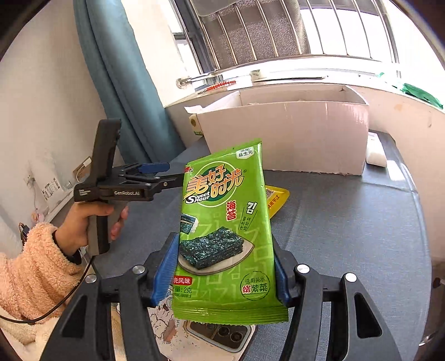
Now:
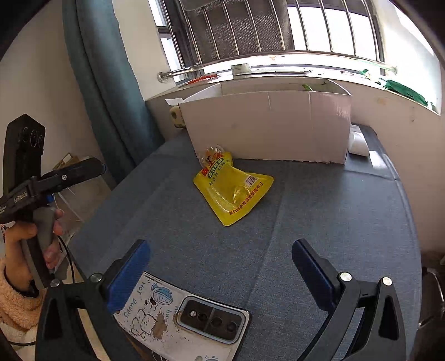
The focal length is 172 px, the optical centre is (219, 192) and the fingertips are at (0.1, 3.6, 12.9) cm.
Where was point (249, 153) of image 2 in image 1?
[267, 164]
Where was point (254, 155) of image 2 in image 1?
[271, 166]
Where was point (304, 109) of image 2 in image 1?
[321, 119]
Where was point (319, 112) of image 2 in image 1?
[337, 122]
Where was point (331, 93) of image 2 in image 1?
[348, 103]
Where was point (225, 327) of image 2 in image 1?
[231, 337]
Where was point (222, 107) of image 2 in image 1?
[241, 118]
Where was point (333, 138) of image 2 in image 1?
[350, 149]
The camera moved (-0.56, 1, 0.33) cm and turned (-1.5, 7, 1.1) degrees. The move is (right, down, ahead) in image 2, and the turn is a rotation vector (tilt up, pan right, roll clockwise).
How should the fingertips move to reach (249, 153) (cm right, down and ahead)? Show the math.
Match in image 1: (267, 164)
Lens distortion: small
Corrected for the turn = (267, 164) rotated by (1.5, -7, -1.1) degrees = (245, 159)
Disparity in y = 159 - 153 = 6 px, too small to triangulate
Depth ~ 29.0 cm
Right of the camera ~ 5.3 cm
Down from the camera ~ -6.7 cm
From the fingertips = (right, down, depth) - fingertips = (5.3, -6.7, 29.0) - (0.1, 3.6, 12.9) = (5.2, -10.3, 16.1) cm
Between the fingers? no
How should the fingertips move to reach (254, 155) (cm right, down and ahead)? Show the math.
Match in image 1: (271, 166)
Lens distortion: small
Corrected for the turn = (271, 166) rotated by (1.5, -7, -1.1) degrees = (248, 161)
Disparity in x = 248 - 254 = -6 px, too small to triangulate
Depth ~ 28.9 cm
Right of the camera ~ 6.0 cm
Down from the camera ~ -6.4 cm
From the fingertips = (right, down, depth) - fingertips = (6.0, -6.4, 28.9) - (0.1, 3.6, 12.9) = (5.9, -10.0, 16.0) cm
Between the fingers? no
